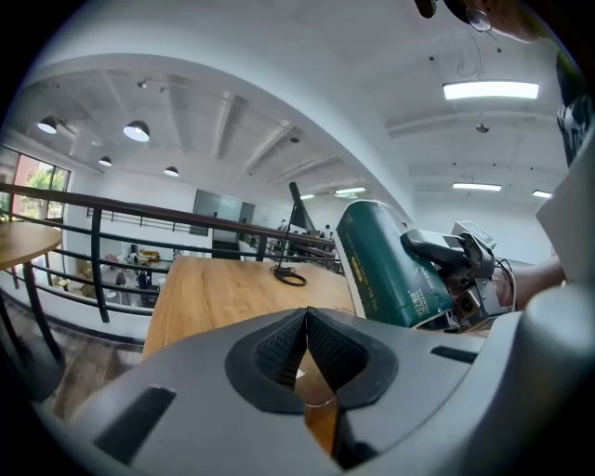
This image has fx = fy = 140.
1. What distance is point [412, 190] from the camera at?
363.6 cm
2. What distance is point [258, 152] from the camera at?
416.7 cm
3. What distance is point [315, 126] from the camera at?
126.7 cm
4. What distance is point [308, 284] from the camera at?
71.6 cm
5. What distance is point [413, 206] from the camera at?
379.6 cm
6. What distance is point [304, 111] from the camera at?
112.2 cm
